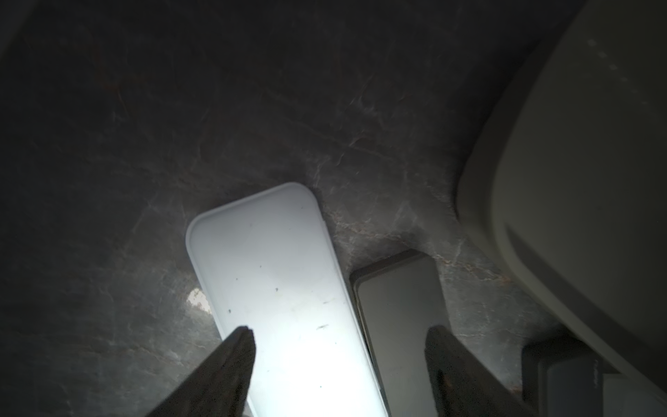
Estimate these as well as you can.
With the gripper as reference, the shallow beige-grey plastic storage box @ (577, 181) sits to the right.
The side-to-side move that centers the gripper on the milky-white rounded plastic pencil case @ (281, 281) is 3.8 cm left.
